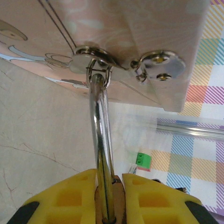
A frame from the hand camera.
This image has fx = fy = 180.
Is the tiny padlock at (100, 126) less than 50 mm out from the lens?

no

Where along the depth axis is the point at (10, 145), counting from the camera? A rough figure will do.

99 mm

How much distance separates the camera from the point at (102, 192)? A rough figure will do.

66 mm

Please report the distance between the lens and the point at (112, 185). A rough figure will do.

76 mm

